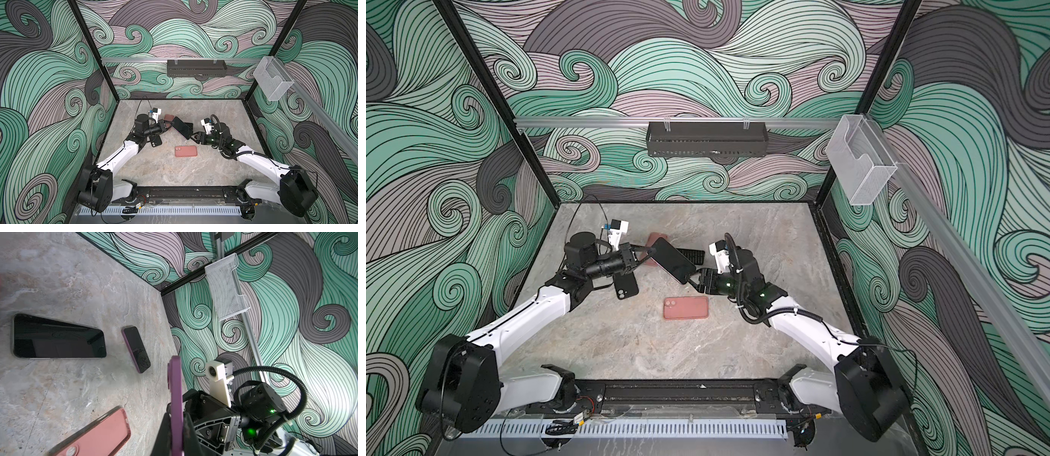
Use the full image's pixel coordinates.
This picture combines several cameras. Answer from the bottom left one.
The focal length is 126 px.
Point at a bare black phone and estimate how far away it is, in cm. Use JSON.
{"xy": [58, 340], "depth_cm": 23.5}
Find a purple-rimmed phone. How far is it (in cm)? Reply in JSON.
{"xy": [136, 349], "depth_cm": 42.3}
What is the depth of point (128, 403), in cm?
34.4
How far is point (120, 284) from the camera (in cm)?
45.6
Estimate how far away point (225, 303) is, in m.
0.64
